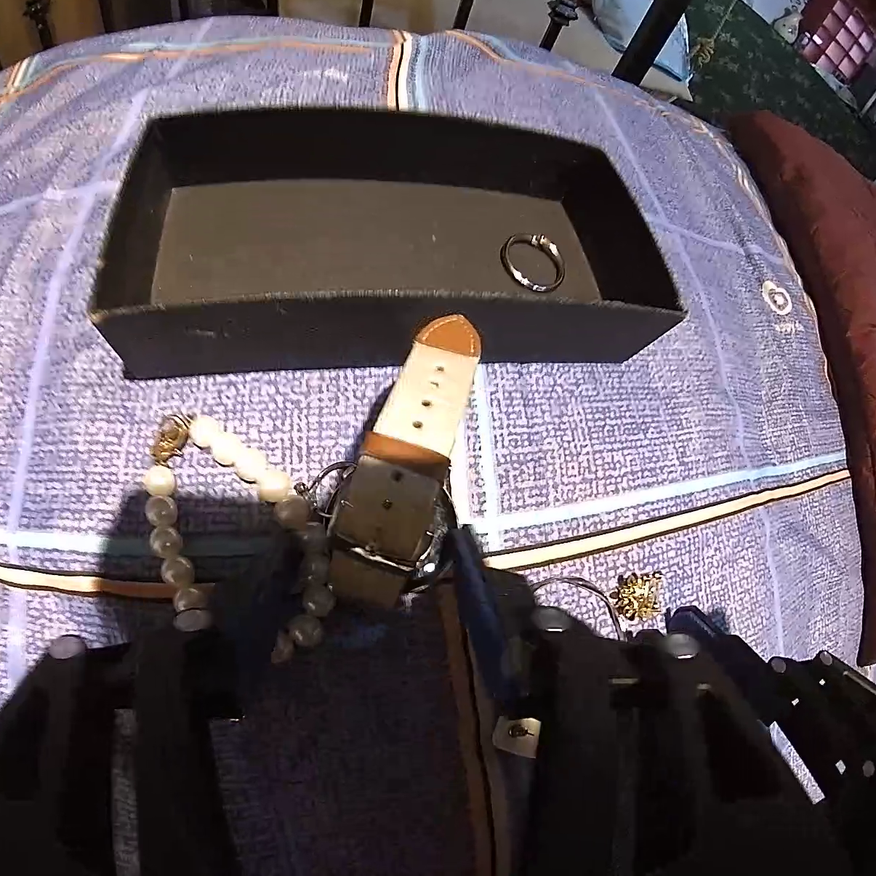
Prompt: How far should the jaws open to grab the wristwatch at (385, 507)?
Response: 2.0 cm

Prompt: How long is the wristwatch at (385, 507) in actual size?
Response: 7.7 cm

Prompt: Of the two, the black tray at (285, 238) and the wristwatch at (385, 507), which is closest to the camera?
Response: the wristwatch

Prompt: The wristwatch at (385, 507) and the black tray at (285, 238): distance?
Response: 11.9 cm

